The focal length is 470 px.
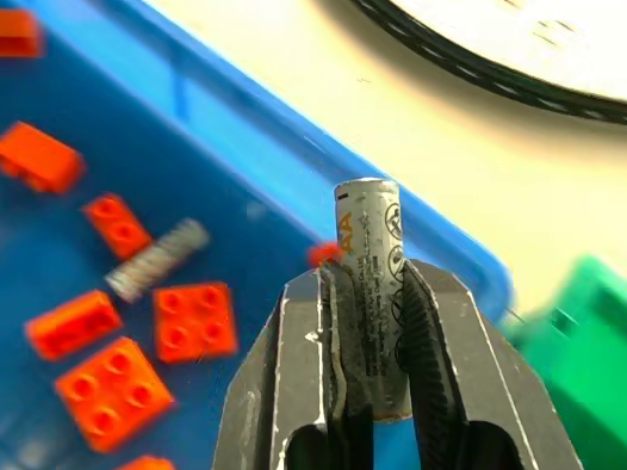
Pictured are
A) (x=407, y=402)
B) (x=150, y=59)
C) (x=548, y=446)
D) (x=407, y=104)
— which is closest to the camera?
(x=548, y=446)

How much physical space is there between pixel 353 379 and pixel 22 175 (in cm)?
21.2

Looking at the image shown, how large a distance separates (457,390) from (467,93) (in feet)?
0.88

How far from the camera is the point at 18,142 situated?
21.4 cm

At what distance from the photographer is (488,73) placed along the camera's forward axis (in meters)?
0.29

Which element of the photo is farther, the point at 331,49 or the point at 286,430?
the point at 331,49

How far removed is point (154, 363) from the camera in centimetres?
19.5

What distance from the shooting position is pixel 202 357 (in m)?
0.20

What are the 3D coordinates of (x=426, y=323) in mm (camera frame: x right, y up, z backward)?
(17, -14, -72)

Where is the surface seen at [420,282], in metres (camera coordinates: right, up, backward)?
(0.019, -0.008, -0.084)

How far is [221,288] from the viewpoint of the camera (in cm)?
20.8

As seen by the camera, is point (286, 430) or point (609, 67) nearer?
point (286, 430)

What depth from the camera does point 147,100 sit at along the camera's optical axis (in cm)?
24.1

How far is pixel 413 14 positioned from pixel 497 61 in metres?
0.06

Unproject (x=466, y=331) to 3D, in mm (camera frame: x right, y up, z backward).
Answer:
(22, -14, -68)

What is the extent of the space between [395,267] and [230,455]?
4.8cm

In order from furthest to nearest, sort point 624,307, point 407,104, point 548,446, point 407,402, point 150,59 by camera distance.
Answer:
point 407,104
point 150,59
point 624,307
point 407,402
point 548,446

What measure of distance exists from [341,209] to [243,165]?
0.463ft

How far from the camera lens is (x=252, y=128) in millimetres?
205

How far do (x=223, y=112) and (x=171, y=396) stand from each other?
0.12 meters

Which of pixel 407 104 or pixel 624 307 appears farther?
pixel 407 104

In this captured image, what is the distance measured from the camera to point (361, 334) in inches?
3.50

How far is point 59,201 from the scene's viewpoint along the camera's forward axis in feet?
0.72
